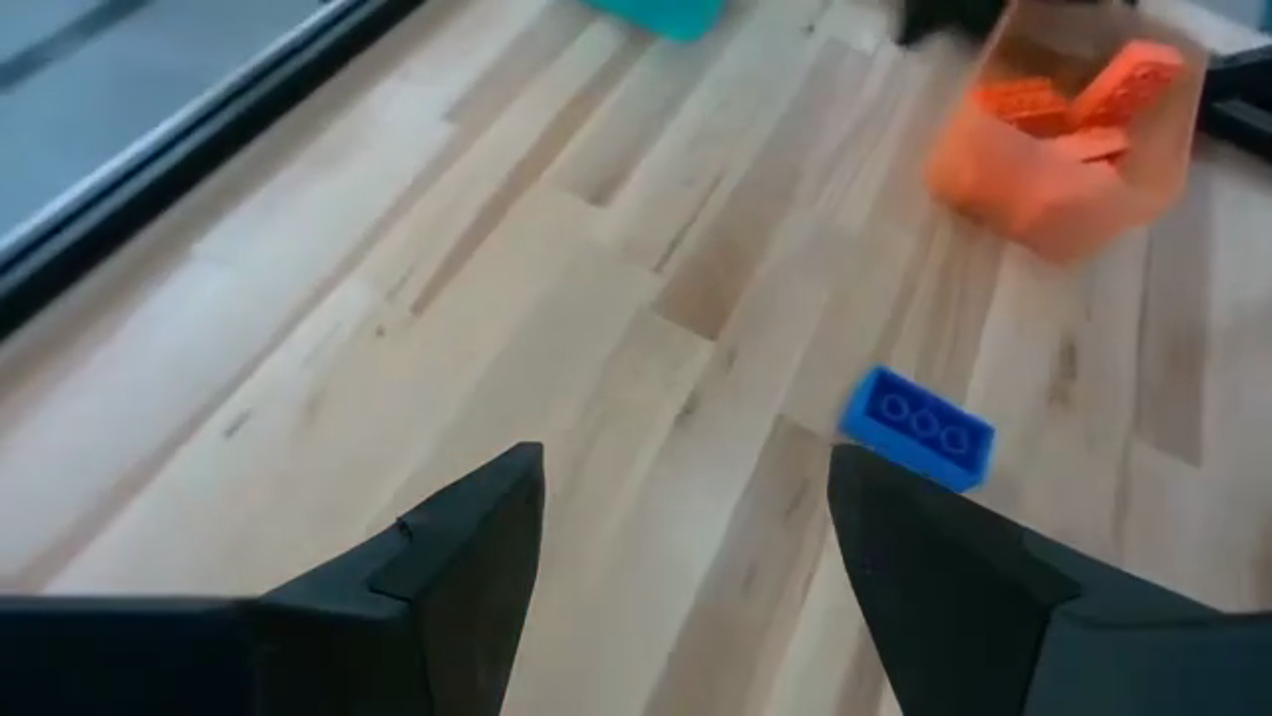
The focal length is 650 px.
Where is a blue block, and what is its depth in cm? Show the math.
Location: (903, 420)
Endpoints: (855, 395), (986, 467)
Span in pixels = √((986 − 855)² + (467 − 395)²) = 149 px
True span ≈ 6.8 cm
Distance from the camera = focal length × true span ÷ span in pixels = 650 × 6.8 ÷ 149 = 29.7 cm
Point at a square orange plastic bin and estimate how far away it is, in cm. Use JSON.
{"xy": [1058, 201], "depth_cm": 37.0}
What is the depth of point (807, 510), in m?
0.30
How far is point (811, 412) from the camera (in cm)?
32.5
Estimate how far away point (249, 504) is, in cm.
26.4
